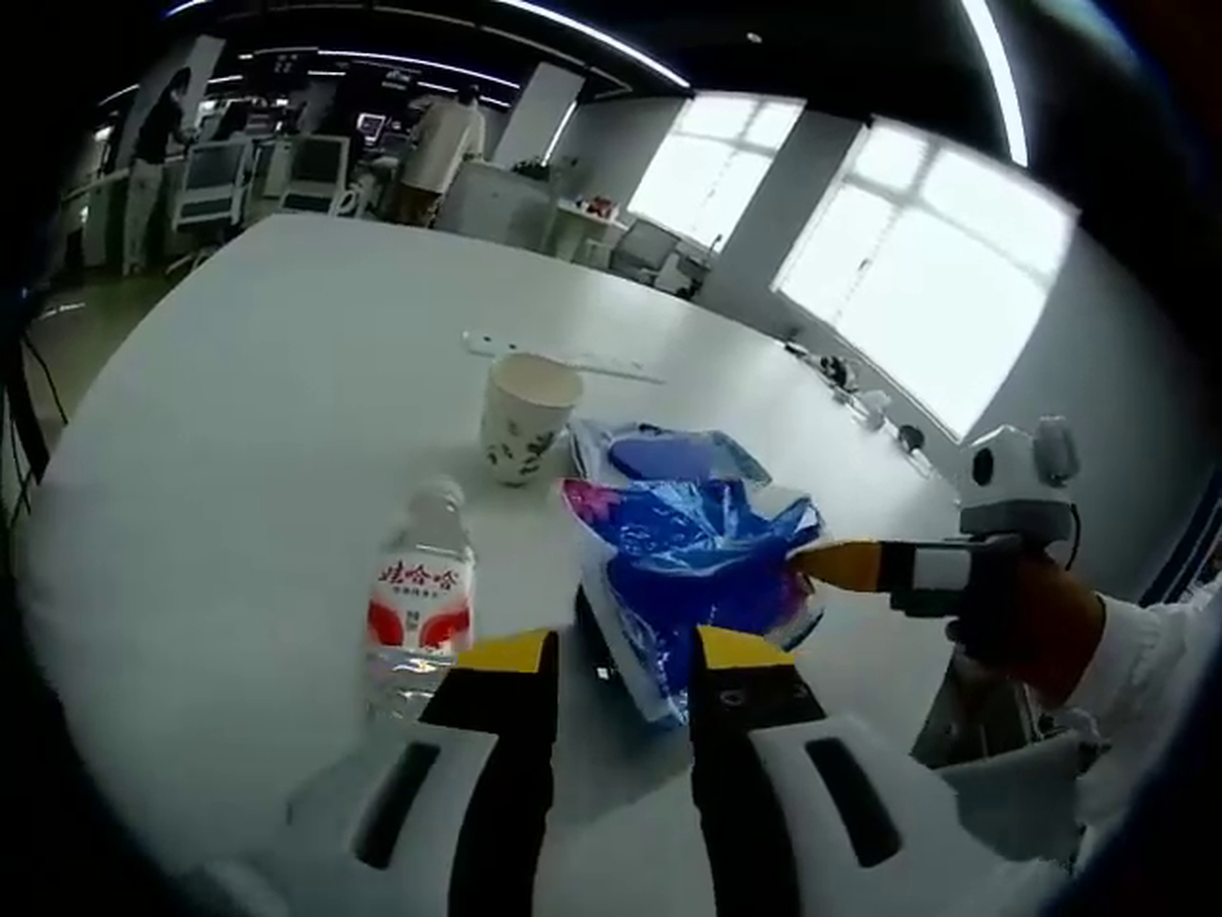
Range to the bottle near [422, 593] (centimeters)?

Looks like 14.5 cm.

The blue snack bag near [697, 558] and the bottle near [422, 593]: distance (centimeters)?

Roughly 11.6 cm in a straight line.

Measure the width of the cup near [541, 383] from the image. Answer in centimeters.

Just about 5.4 cm.

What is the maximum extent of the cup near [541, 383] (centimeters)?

It measures roughly 9.2 cm.

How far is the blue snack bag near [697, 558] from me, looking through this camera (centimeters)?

It's roughly 16.2 cm from the lens.

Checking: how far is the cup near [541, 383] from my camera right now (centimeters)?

Roughly 29.0 cm from the viewpoint.

